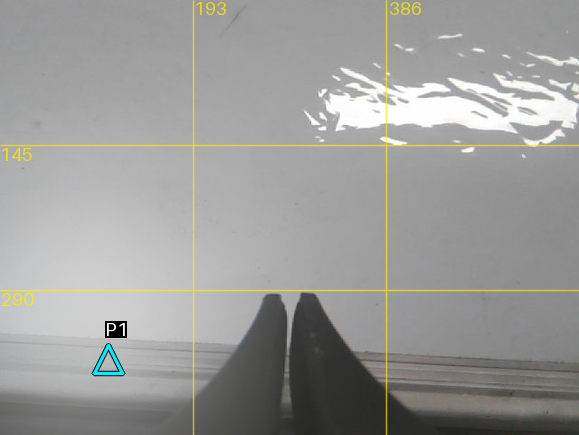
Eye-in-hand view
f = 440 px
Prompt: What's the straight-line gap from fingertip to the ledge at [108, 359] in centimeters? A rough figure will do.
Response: 7 centimetres

